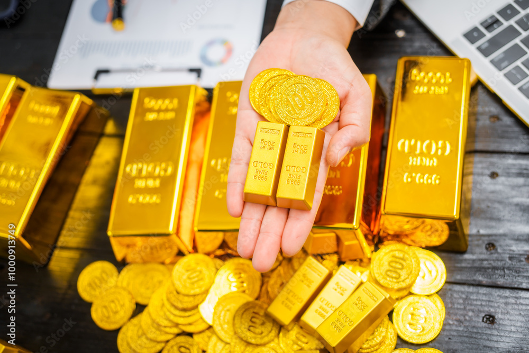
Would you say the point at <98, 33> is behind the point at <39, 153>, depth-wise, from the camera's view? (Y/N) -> Y.
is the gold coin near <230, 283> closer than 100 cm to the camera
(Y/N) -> Y.
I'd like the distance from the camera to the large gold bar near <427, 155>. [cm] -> 40.5 cm.
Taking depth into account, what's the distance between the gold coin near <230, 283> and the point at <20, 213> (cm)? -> 17.0 cm.
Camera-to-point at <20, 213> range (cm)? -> 43.7 cm.
